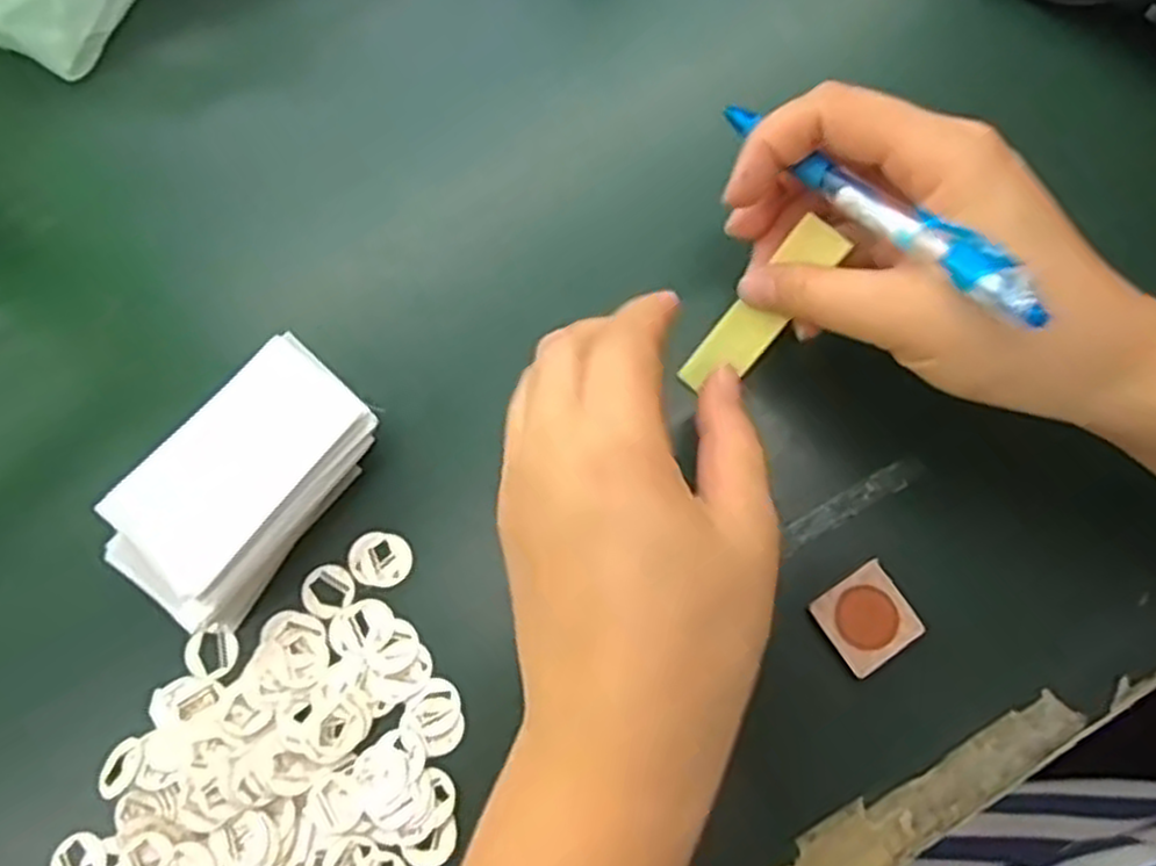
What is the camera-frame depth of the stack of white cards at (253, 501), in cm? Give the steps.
Opposite edges: (340, 380), (141, 592)
Real size across the line of sight ≈ 9.9 cm
Size in pixels = sqrt((340 - 141)^2 + (592 - 380)^2) = 291 px
Focal length ≈ 860 px
Depth = focal length * real size / size in pixels = 860 * 9.9 / 291 = 29.3 cm
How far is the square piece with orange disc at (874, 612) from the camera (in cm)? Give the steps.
Opposite edges: (840, 581), (896, 656)
Real size across the line of sight ≈ 3.2 cm
Size in pixels = sqrt((896 - 840)^2 + (656 - 581)^2) = 94 px
Depth = focal length * real size / size in pixels = 860 * 3.2 / 94 = 29.3 cm
